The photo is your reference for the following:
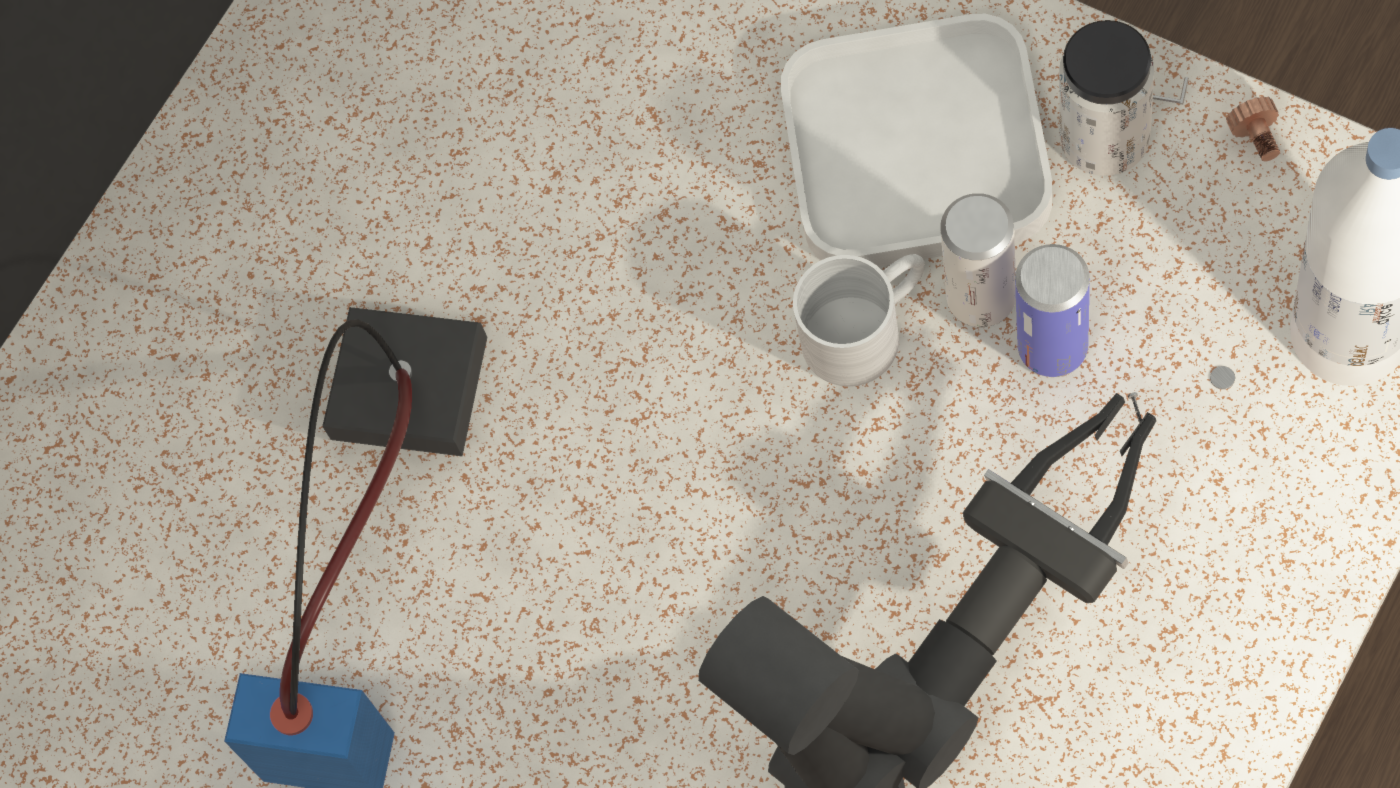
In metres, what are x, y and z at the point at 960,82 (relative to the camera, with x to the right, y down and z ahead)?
(0.204, -0.244, 2.399)

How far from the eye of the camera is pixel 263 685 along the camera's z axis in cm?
215.7

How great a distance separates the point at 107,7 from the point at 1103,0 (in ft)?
3.981

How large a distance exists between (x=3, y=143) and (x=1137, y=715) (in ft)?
3.064

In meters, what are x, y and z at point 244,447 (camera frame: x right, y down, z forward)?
(-0.350, 0.041, 2.355)

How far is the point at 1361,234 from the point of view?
6.730 ft

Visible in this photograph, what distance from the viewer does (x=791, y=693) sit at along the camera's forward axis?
5.892 feet

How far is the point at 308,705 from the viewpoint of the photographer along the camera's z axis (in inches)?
84.37

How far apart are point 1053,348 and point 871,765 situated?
14.24 inches

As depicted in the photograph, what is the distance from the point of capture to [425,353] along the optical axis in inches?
91.76

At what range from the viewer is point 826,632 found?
7.380 ft

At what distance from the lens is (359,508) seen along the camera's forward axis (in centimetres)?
213.9

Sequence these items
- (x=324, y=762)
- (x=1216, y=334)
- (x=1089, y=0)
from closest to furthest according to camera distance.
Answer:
(x=324, y=762)
(x=1216, y=334)
(x=1089, y=0)

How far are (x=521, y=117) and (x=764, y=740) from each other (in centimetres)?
54.9

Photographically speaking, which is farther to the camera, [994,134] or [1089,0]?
[1089,0]

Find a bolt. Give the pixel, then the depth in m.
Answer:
(1256, 125), 2.331 m

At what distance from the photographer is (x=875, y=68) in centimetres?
241.1

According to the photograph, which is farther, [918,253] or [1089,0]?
[1089,0]
